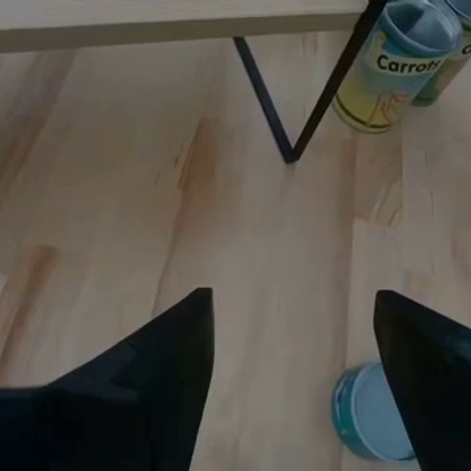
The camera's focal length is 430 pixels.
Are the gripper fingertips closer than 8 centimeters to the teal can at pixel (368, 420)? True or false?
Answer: False
